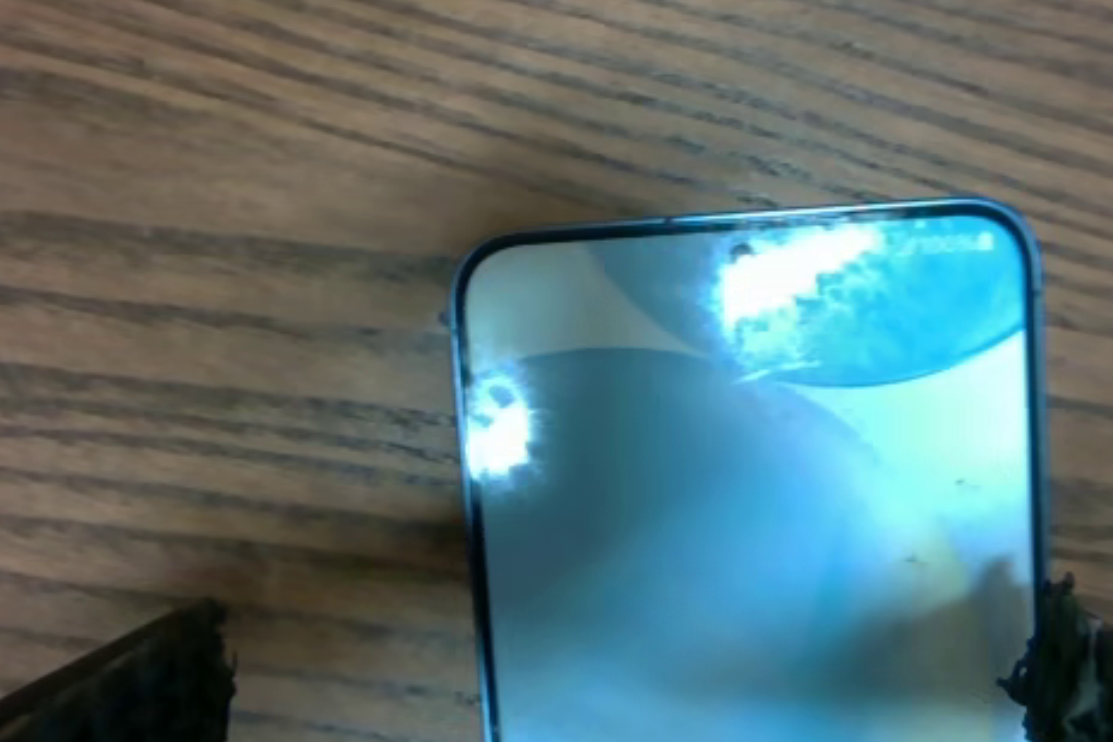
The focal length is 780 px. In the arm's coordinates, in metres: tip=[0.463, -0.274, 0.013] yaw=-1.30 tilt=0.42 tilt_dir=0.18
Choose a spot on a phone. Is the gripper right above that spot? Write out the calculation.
Phone: pixel (751, 378)
Spot straight below the gripper: (597, 637)
Error right in the picture: about 0.019 m
Error up in the picture: about 0.034 m
Picture right, in the arm's axes = (cos(yaw), sin(yaw)) = (cos(-1.30), sin(-1.30)) = (0.267, -0.964)
Picture up, in the arm's axes = (-sin(yaw), cos(yaw)) = (0.964, 0.267)
Move = error right * picture right + error up * picture up = 0.019 * (0.267, -0.964) + 0.034 * (0.964, 0.267) = (0.038, -0.009) m
Target = tip + move = (0.463, -0.274) + (0.038, -0.009) = (0.501, -0.283) m
Distance to move = sqrt(0.038^2 + (-0.009)^2) = 0.039 m
Lined up (within 0.02 m)? 0.039 >= 0.02, so no
